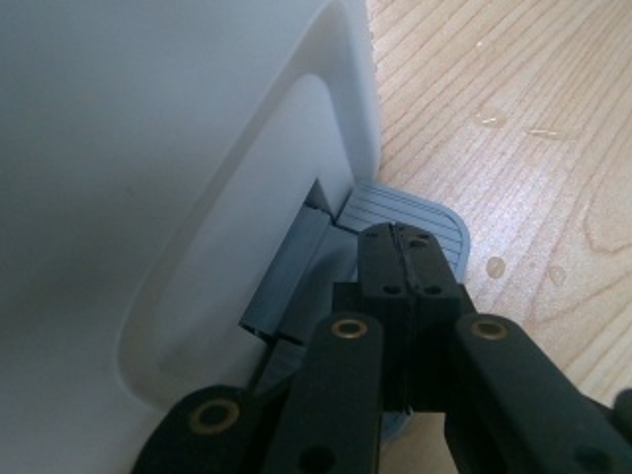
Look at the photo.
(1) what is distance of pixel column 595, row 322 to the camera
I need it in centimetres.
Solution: 10.6 cm
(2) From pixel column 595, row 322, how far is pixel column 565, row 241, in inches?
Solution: 0.9 in
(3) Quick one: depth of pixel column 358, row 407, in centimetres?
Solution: 5.1 cm
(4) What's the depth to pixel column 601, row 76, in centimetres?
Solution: 13.7 cm
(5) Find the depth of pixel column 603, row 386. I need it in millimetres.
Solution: 100 mm
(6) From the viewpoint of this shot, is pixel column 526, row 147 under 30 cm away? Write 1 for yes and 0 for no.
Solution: 1
